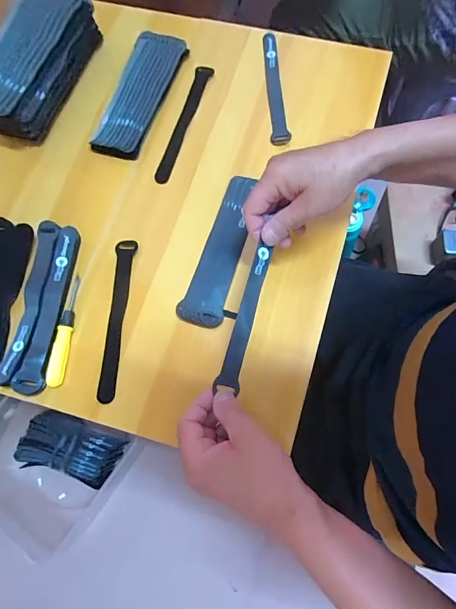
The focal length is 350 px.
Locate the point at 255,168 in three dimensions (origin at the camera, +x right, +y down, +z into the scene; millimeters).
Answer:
(45, -186, 502)

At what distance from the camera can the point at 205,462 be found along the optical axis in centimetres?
27.7

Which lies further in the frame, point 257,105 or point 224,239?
point 257,105

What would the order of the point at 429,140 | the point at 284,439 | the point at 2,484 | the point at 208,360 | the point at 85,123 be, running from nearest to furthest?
1. the point at 429,140
2. the point at 284,439
3. the point at 208,360
4. the point at 85,123
5. the point at 2,484

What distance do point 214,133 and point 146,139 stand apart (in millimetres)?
92

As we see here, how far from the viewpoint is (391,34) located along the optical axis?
636 millimetres

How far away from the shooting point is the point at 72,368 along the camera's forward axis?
16.58 inches

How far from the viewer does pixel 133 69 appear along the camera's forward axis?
0.547m

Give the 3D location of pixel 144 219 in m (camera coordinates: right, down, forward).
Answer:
(-0.100, -0.104, 0.472)

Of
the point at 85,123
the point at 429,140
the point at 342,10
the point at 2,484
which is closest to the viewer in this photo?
the point at 429,140

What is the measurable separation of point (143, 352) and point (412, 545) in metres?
0.397

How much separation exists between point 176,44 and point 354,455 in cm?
62.6

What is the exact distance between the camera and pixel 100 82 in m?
0.598

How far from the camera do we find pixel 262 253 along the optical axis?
372mm

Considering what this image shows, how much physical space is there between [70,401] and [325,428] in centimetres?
31.1

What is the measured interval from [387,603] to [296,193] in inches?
13.67

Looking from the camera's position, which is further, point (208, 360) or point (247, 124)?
point (247, 124)

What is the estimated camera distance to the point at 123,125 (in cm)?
51.0

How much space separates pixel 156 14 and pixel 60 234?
15.29 inches

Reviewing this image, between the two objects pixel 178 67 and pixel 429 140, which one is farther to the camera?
pixel 178 67

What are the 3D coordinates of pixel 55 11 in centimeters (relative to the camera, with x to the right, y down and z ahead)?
(-21.1, -36.8, 51.1)

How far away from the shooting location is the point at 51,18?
51.1 cm

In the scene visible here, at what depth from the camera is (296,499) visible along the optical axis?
0.256m
